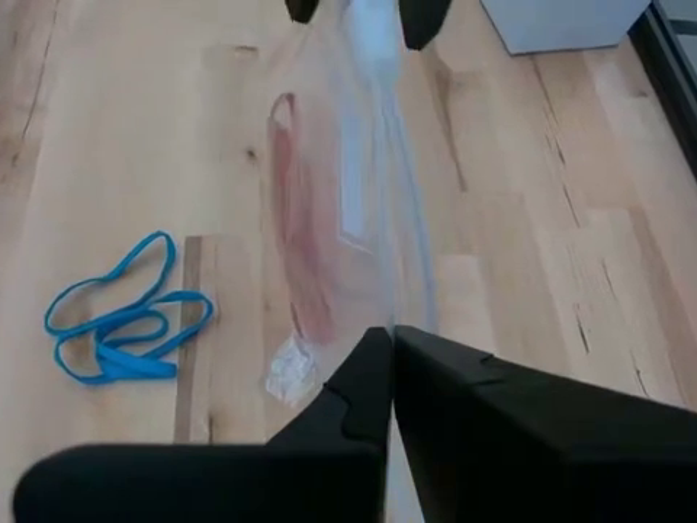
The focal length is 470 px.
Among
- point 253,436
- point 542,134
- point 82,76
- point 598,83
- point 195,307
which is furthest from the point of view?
point 598,83

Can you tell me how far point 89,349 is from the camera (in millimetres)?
236

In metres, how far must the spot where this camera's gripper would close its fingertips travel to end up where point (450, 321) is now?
0.171

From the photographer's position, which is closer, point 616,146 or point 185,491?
point 185,491

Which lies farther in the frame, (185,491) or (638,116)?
(638,116)

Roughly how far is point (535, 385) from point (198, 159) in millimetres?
271

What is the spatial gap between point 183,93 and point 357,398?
11.84 inches

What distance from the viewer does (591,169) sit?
33.7cm

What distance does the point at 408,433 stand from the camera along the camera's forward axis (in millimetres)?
80

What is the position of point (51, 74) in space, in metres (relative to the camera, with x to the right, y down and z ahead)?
(-0.197, -0.124, 0.307)

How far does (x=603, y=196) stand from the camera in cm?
32.7

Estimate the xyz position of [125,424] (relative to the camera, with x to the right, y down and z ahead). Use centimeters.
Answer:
(-10.8, 7.9, 22.5)

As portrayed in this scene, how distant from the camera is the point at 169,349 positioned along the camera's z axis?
24.1cm

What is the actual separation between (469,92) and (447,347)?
30.9cm

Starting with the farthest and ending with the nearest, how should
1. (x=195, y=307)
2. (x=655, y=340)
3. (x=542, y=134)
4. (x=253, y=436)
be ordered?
(x=542, y=134) > (x=655, y=340) > (x=195, y=307) > (x=253, y=436)

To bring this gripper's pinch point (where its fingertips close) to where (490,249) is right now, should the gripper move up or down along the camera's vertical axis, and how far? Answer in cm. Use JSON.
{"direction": "up", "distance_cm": 2.7}

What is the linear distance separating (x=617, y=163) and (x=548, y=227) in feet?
0.287

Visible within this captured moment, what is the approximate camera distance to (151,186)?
0.924 feet

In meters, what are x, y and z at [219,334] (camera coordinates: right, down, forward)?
(-0.069, 0.039, 0.249)

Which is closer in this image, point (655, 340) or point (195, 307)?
point (195, 307)

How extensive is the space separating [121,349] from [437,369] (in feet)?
0.689

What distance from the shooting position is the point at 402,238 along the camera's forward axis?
0.292m

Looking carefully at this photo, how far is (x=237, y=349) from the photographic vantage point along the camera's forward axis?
0.248 m

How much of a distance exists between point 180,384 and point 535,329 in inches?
7.89

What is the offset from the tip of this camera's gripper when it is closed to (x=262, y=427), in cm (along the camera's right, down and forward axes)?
(-5.2, 6.4, 12.4)

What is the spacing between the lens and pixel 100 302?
9.76 inches

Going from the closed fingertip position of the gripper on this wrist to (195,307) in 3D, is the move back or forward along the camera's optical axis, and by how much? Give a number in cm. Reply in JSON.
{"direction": "forward", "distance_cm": 14.5}
